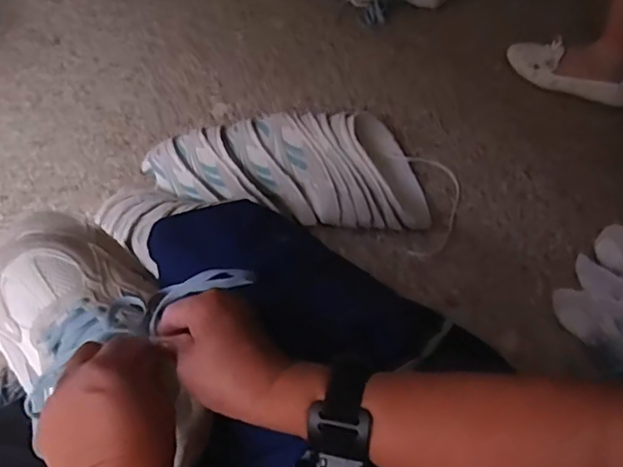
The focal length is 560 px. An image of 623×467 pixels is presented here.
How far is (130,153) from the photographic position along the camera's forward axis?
105.7 centimetres

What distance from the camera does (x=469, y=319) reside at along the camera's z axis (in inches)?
34.71

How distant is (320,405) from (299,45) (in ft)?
3.193

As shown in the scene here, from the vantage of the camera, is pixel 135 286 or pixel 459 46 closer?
pixel 135 286

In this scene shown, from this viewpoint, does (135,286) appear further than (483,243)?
No

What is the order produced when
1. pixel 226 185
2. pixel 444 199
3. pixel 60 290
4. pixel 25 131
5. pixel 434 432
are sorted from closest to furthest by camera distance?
1. pixel 434 432
2. pixel 60 290
3. pixel 226 185
4. pixel 444 199
5. pixel 25 131

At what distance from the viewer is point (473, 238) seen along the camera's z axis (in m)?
0.942

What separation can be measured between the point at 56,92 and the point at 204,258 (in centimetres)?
83.4

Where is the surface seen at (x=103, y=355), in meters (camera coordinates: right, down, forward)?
(-0.124, 0.073, 0.332)

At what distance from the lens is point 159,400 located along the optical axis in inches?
13.74

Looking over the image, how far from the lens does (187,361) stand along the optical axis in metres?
0.350

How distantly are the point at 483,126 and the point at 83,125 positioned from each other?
0.770 meters

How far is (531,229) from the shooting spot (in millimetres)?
948

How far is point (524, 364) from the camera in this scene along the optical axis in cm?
84.4

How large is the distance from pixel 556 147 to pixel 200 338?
0.855 meters

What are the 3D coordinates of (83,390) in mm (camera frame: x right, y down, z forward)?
(-131, 90, 318)

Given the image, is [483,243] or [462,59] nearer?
[483,243]

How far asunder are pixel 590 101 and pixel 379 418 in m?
0.921

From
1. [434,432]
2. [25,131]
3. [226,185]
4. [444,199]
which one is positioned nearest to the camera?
[434,432]

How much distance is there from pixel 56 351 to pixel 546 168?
34.10 inches

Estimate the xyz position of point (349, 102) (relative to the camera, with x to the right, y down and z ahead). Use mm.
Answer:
(75, -257, 1095)

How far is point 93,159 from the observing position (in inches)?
41.33

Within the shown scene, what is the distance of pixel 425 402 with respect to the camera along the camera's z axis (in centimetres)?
30.5
